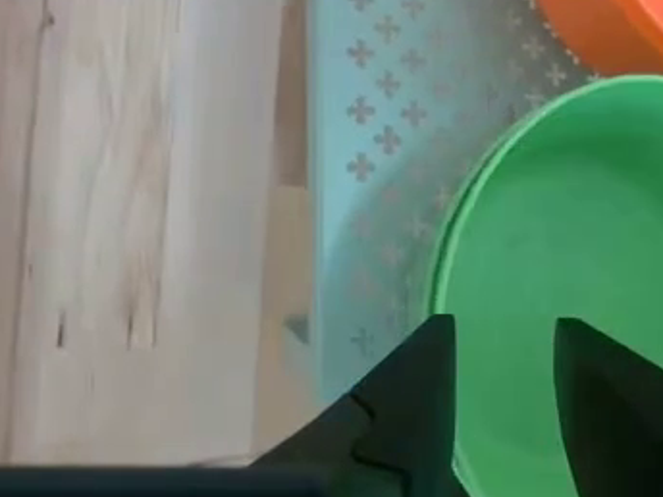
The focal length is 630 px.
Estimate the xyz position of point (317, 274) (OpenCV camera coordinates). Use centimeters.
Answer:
(-0.3, 0.7, 17.4)

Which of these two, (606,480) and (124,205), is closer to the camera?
(606,480)

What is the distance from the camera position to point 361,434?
0.066m

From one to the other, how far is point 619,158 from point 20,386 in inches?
10.04

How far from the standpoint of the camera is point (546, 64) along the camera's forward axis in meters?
0.186

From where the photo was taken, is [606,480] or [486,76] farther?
[486,76]

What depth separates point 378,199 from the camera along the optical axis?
0.176m

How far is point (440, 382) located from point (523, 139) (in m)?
0.091

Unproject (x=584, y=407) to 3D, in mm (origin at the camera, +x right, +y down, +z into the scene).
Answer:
(36, 23, 84)

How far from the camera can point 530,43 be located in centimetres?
18.5

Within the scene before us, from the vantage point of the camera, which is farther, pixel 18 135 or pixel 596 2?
pixel 18 135

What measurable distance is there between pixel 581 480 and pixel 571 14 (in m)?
0.133

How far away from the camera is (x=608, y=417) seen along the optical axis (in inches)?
2.93

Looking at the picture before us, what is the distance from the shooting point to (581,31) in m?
0.168

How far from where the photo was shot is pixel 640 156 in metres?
0.164

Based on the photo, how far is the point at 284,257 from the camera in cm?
30.8

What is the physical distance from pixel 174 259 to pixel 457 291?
0.167m
